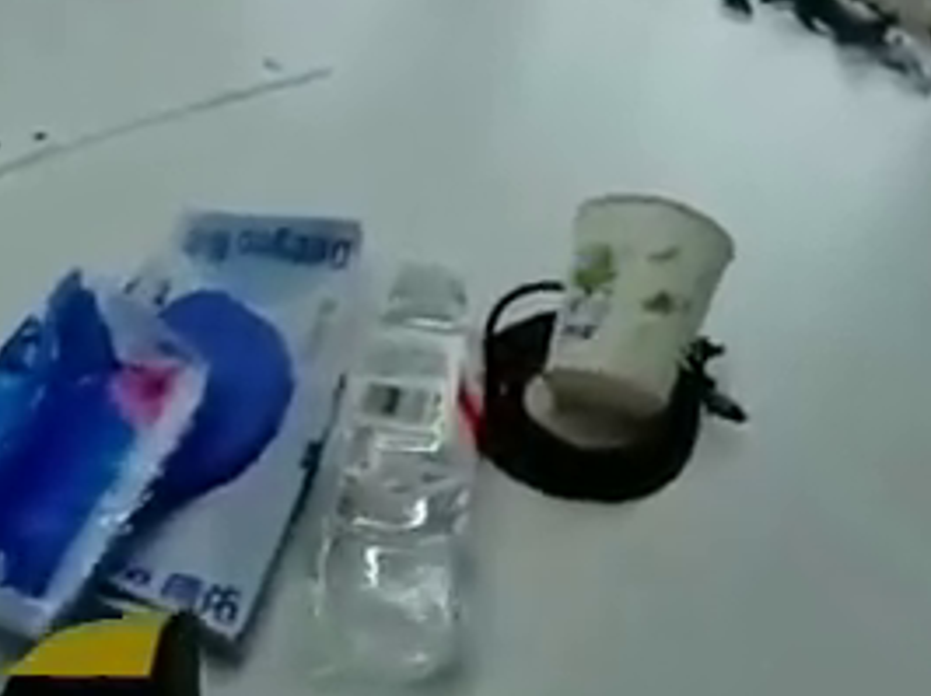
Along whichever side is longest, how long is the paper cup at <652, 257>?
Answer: 9.3 centimetres.
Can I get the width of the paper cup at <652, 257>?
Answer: The paper cup at <652, 257>: about 5.8 centimetres.
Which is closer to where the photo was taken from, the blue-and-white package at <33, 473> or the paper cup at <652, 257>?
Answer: The blue-and-white package is closest.
